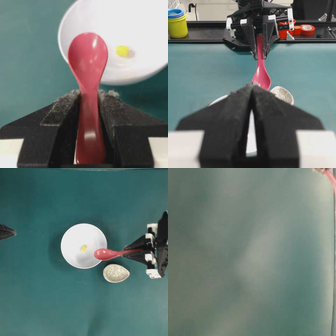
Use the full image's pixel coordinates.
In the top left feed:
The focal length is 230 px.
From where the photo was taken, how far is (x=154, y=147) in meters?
0.077

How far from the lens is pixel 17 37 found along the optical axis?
0.403 metres

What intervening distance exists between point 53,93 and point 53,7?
0.584ft

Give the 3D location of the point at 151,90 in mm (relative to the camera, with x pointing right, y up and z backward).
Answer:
(89, -8, -294)

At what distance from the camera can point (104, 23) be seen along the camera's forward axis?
33.7 centimetres

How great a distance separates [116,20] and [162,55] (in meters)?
0.099

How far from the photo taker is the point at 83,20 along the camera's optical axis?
0.323 m

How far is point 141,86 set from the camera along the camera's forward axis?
301mm

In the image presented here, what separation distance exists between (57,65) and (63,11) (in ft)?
0.381

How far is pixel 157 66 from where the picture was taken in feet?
0.809

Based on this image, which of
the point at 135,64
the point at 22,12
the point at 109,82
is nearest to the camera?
the point at 109,82

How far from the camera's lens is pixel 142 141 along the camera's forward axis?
3.17 inches

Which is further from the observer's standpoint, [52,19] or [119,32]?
[52,19]

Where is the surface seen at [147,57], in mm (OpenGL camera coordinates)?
(86, 37, -307)

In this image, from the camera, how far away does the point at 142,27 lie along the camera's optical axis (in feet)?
1.069

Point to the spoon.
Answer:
(88, 59)

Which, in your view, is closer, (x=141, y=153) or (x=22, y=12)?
(x=141, y=153)

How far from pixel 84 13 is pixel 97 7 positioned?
0.021 m
